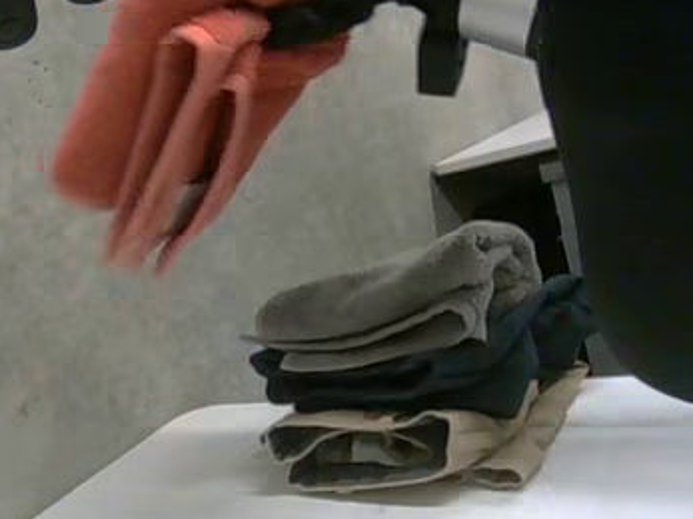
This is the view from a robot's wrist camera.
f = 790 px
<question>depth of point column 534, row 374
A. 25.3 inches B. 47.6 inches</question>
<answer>A</answer>
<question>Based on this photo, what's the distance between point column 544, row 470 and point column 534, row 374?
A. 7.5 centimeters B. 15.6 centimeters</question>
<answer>A</answer>
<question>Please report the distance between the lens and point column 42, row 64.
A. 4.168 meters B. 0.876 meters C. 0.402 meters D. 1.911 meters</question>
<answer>B</answer>
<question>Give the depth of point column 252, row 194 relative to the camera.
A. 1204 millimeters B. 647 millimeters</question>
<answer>A</answer>
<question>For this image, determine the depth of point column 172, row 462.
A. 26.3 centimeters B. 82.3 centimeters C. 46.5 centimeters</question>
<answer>B</answer>
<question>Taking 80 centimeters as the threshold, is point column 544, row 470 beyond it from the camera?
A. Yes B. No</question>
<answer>B</answer>
